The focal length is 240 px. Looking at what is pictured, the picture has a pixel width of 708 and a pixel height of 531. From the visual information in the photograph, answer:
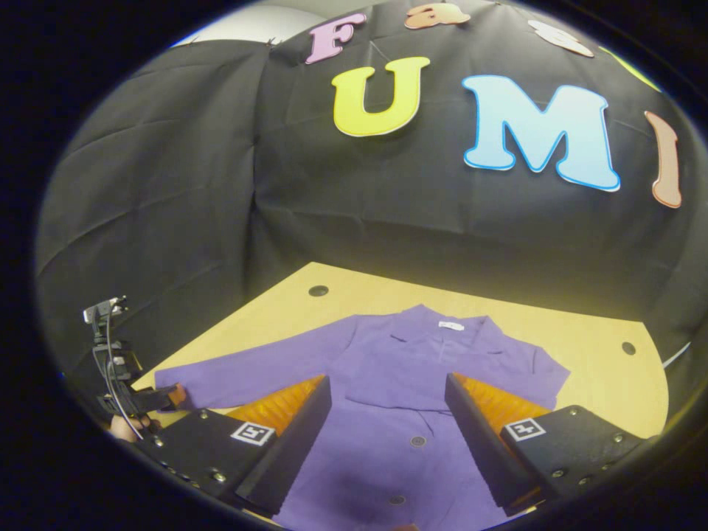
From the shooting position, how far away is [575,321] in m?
0.369

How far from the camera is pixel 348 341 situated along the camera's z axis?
16.64 inches

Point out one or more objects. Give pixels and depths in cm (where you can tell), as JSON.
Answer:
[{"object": "wooden table", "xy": [600, 384]}, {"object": "purple button-up shirt", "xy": [401, 442], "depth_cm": 21.7}]

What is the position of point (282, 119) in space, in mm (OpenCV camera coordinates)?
(-272, -574, 659)

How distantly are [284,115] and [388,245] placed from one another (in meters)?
0.641

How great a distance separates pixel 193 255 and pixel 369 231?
2.560 feet

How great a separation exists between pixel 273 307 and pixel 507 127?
2.334ft

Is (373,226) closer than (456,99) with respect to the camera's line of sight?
No

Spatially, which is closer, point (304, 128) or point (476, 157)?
point (476, 157)

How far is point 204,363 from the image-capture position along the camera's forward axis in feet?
1.148

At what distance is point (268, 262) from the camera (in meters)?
0.951

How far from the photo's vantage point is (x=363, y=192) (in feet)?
1.977

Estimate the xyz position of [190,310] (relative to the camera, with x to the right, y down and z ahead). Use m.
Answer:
(-0.776, 0.223, 0.900)

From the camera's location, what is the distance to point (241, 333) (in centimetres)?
46.1

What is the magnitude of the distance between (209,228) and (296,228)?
17.40 inches

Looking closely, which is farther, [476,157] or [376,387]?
[476,157]

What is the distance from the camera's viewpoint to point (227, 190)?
86.4cm

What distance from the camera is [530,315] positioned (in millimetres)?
432
